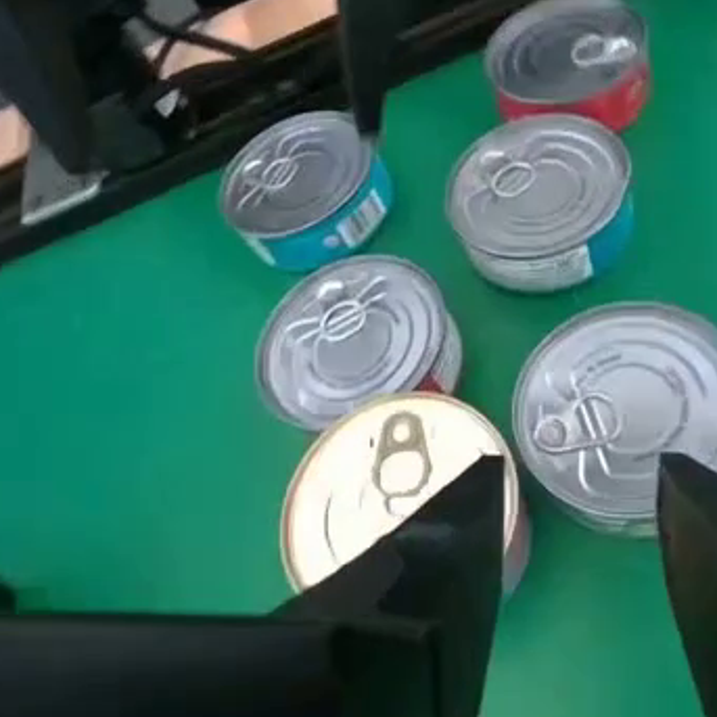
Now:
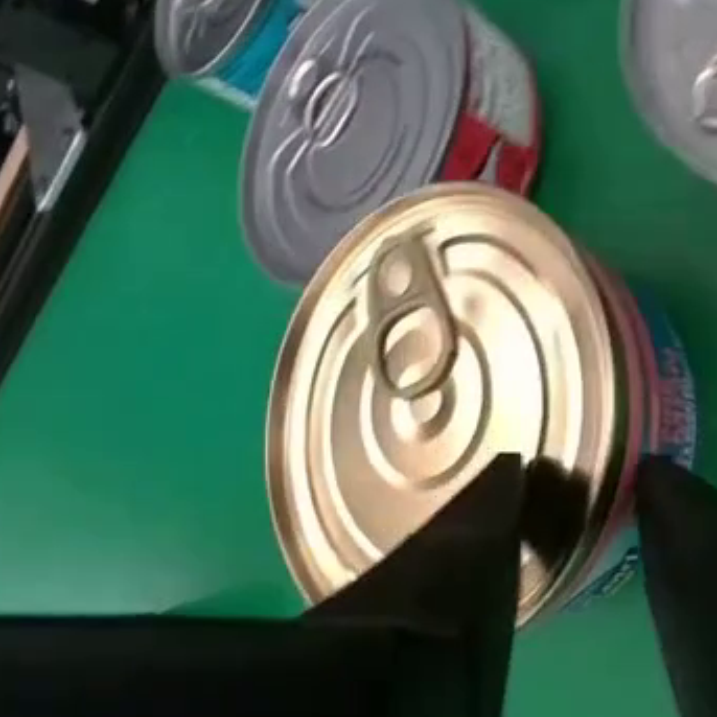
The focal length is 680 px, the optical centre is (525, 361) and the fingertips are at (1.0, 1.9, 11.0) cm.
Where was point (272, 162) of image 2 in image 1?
[290, 327]
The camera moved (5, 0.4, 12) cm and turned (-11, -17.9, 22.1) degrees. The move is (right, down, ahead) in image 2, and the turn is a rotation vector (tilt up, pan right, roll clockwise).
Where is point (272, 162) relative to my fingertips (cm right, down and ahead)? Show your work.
Match in image 1: (290, 327)
Lens distortion: small
Without the rotation = (290, 327) rotated by (11, 17.9, -22.1) degrees = (485, 250)
Shift in x = 485 - 272 = 213 px
Pixels from centre = 485 - 525 = -40 px
Depth = (focal length * move right - pixels from centre * move ahead) / shift = (680 * 5 - (-40) * 12) / 213 = (3400 - (-480)) / 213 = 3880 / 213 = 18.2 cm
Right of the camera = (x - centre x) * depth / focal length = (272 - 525) * 18.2 / 680 = -6.8 cm
Down from the camera = (y - centre y) * depth / focal length = (162 - 361) * 18.2 / 680 = -5.3 cm
Offset = (right, down, depth) - fingertips = (-6.8, -5.3, 18.2) - (1.0, 1.9, 11.0) = (-7.8, -7.2, 7.2) cm
Between the fingers? no
